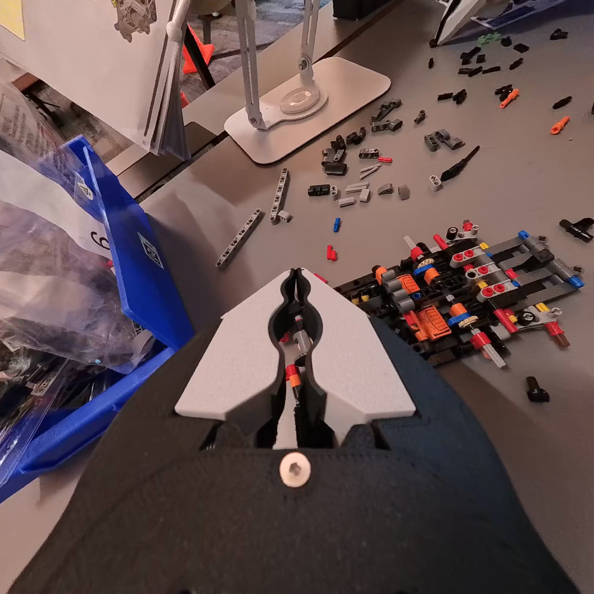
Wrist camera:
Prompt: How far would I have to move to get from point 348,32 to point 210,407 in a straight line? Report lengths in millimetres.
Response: From point 348,32 to point 210,407 it is 651 mm.

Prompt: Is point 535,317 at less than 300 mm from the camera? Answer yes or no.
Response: Yes.

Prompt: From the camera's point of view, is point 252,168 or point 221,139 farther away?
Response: As for point 221,139 and point 252,168, the farther away is point 221,139.

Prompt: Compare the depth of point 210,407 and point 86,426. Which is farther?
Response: Between point 86,426 and point 210,407, the one that lies farther from the camera is point 86,426.

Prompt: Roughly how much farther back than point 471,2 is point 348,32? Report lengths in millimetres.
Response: The depth gap between point 471,2 and the farther point 348,32 is 143 mm.

